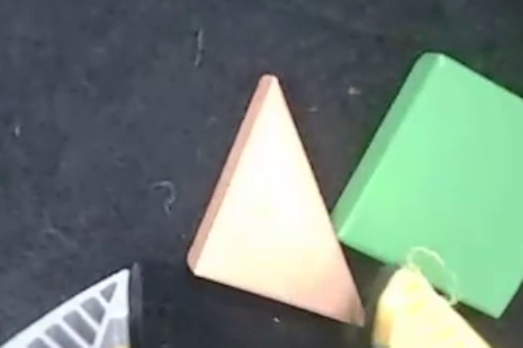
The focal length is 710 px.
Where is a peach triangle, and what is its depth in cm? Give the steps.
Position in the image: (271, 212)
Opposite edges: (191, 245), (321, 196)
Apparent size = √((321 − 191)² + (245 − 196)²) = 139 px
Real size ≈ 2.5 cm
Depth = focal length × real size / apparent size = 710 × 2.5 / 139 = 12.8 cm
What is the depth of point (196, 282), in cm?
13.0
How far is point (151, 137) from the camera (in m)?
0.125
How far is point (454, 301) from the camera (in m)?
0.128
